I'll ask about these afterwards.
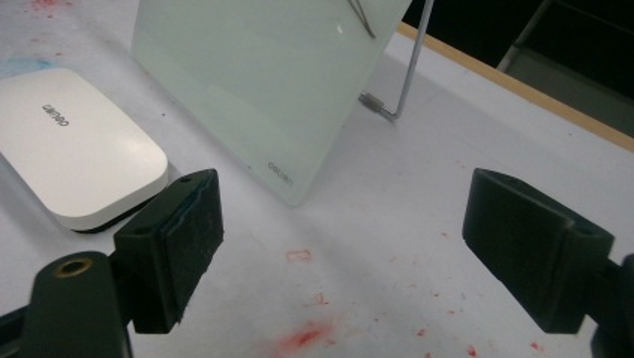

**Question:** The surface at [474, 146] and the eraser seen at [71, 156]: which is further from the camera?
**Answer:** The surface at [474, 146].

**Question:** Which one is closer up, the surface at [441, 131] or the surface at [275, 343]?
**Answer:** The surface at [275, 343].

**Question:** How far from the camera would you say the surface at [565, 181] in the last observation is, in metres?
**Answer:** 0.285 metres.

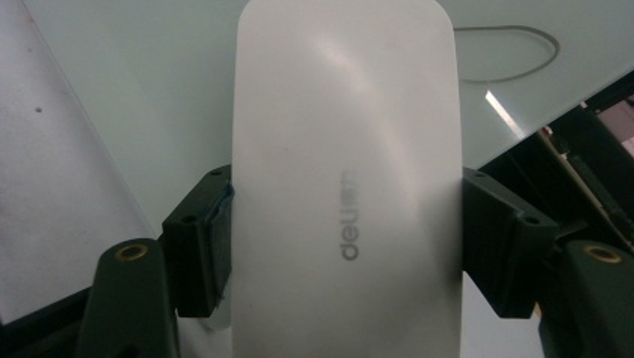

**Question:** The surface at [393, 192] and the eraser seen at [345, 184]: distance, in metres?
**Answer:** 0.013 metres.

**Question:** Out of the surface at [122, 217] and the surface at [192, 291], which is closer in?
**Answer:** The surface at [192, 291].

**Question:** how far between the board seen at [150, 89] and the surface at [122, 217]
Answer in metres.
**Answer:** 0.059 metres.

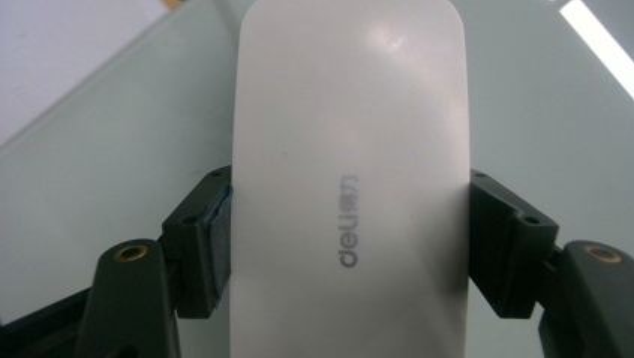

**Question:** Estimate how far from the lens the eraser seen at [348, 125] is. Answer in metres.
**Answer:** 0.088 metres.

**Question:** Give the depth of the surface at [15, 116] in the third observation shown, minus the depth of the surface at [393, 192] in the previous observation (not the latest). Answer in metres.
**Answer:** 0.100 metres.

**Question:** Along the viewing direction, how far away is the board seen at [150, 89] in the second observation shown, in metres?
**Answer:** 0.147 metres.

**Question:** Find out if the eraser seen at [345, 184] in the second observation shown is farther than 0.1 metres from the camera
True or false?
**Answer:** False.

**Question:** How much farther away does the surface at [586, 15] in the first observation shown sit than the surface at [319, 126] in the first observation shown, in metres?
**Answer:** 0.972 metres.

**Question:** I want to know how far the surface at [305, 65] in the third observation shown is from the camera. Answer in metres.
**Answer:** 0.090 metres.

